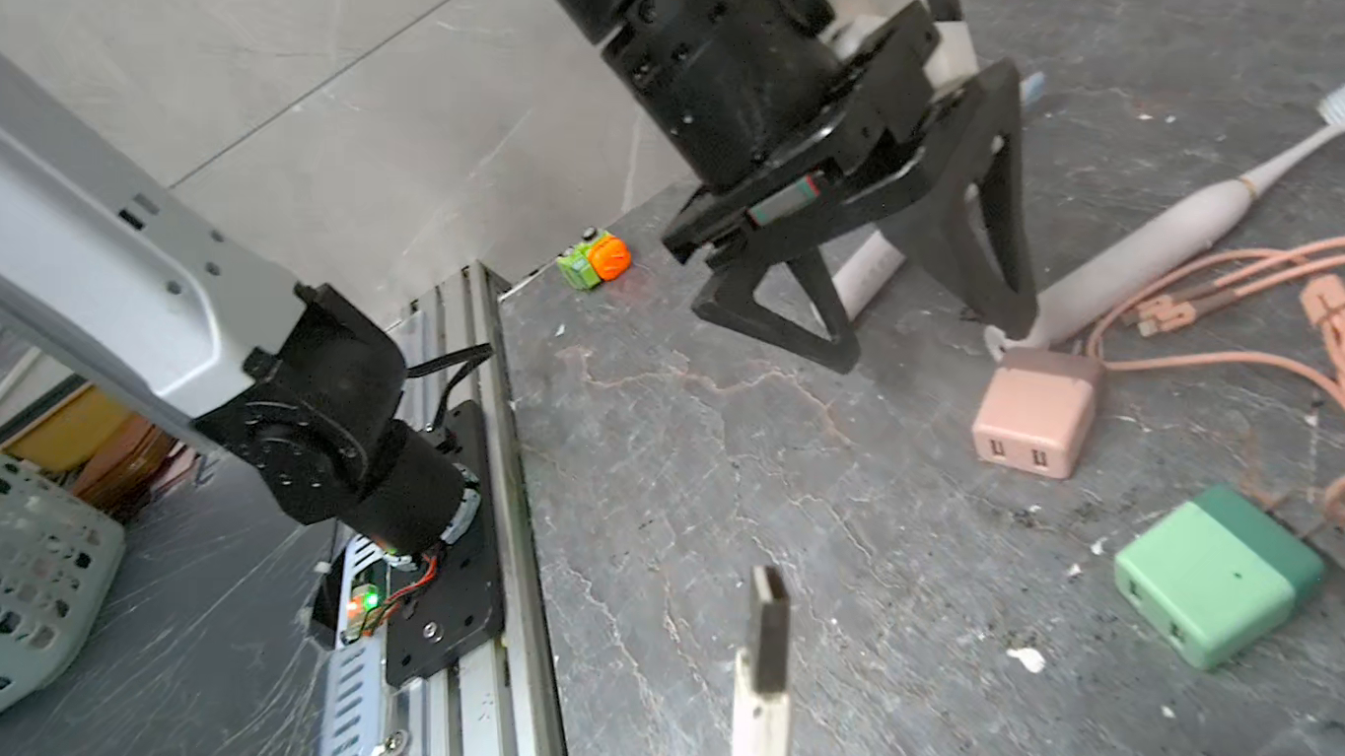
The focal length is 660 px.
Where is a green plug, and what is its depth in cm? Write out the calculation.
Pixel: (1221, 572)
Endpoints: (1158, 629), (1271, 519)
Size in pixels = √((1271 - 1158)² + (629 - 519)²) = 158 px
Actual size ≈ 4.9 cm
Depth = focal length · actual size / size in pixels = 660 · 4.9 / 158 = 20.5 cm
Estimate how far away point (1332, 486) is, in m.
0.236
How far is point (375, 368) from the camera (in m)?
0.355
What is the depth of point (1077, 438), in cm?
26.9
